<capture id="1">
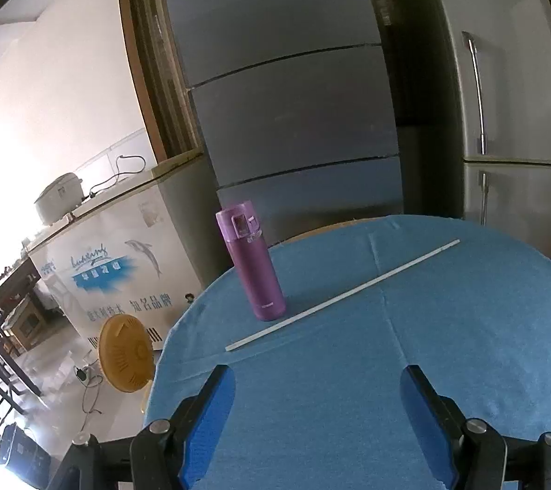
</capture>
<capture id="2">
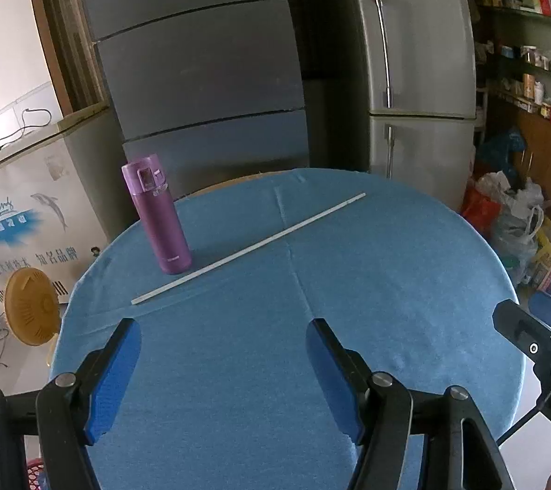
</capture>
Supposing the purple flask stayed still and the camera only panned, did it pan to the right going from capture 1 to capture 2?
yes
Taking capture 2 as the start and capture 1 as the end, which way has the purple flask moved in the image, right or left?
right
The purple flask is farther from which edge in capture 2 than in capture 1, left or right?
right
